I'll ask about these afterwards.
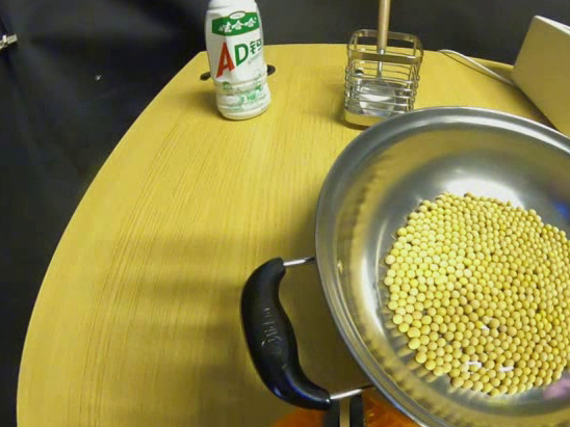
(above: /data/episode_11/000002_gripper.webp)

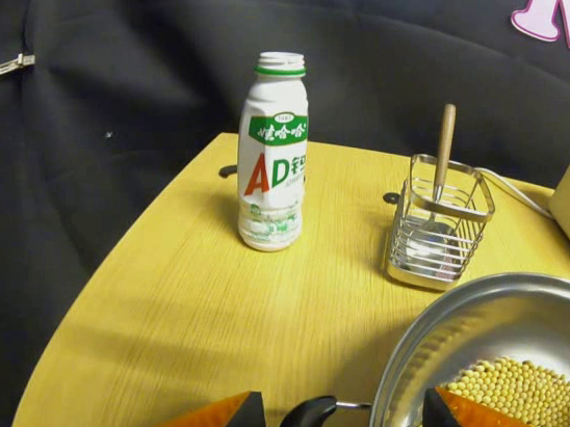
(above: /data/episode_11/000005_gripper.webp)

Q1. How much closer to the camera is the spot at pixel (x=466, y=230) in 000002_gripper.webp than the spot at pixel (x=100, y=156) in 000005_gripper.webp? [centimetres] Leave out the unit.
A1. 37.7

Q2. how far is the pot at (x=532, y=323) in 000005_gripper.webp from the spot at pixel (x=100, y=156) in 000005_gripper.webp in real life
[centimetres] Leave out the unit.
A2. 74.8

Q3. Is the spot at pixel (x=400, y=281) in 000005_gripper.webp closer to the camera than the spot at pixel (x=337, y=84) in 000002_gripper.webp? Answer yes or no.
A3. Yes.

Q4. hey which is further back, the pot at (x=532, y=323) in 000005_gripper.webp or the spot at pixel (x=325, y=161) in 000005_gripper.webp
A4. spot at pixel (x=325, y=161) in 000005_gripper.webp

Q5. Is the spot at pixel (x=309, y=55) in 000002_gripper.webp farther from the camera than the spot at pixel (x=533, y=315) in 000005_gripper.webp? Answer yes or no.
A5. Yes.

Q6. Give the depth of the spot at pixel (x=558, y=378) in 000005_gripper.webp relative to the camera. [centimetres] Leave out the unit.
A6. 17.5

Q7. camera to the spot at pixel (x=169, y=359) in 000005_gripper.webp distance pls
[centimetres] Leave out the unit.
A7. 20.9

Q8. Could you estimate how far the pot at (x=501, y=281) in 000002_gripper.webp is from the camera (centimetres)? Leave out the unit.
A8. 19.8

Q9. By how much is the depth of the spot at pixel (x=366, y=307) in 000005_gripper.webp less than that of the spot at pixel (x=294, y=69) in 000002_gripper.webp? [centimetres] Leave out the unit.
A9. 21.6

